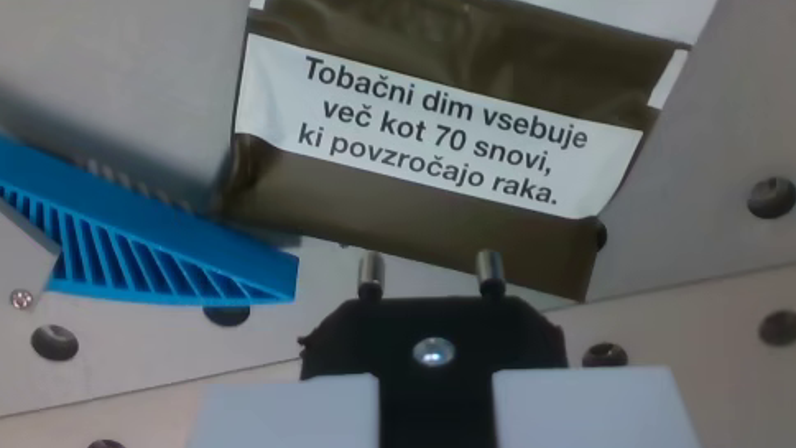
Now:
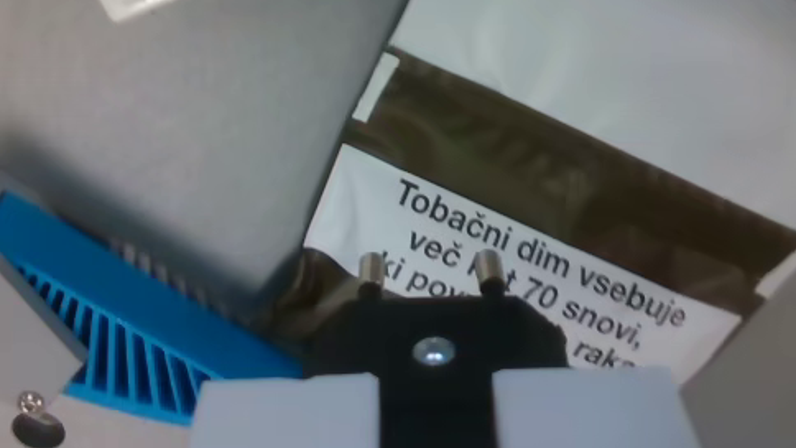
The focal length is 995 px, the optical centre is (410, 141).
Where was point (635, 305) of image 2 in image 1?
[538, 135]
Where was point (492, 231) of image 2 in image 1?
[397, 89]
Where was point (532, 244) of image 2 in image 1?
[435, 96]
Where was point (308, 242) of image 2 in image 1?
[238, 128]
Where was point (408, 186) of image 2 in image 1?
[314, 62]
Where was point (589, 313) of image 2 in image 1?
[498, 149]
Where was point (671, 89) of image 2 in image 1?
out of view
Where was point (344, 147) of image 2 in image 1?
[250, 36]
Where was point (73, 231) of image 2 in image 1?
[36, 152]
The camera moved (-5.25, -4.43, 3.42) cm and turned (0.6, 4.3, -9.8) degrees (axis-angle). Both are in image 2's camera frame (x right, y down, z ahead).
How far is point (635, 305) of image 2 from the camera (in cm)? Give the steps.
Match in image 1: (538, 135)
Lens distortion: small
With the camera's turn undone = (538, 135) rotated by (-0.6, -4.3, 9.8) degrees = (461, 161)
Disparity in x = 461 − 635 = -174 px
Pixels from centre = 461 − 410 = 51 px
Depth = (focal length × move right − pixels from centre × move ahead) ÷ disparity = (995 × (-5.25) − 51 × 3.42) ÷ (-174) = (-5223.75 − 174.42) ÷ (-174) = -5398.17 ÷ (-174) = 31.0 cm
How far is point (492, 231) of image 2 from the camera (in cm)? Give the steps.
Match in image 1: (397, 89)
Lens distortion: small
With the camera's turn undone = (397, 89) rotated by (-0.6, -4.3, 9.8) degrees = (331, 91)
Disparity in x = 331 − 492 = -161 px
Pixels from centre = 331 − 410 = -79 px
Depth = (focal length × move right − pixels from centre × move ahead) ÷ disparity = (995 × (-5.25) − (-79) × 3.42) ÷ (-161) = (-5223.75 − (-270.18)) ÷ (-161) = -4953.57 ÷ (-161) = 30.8 cm
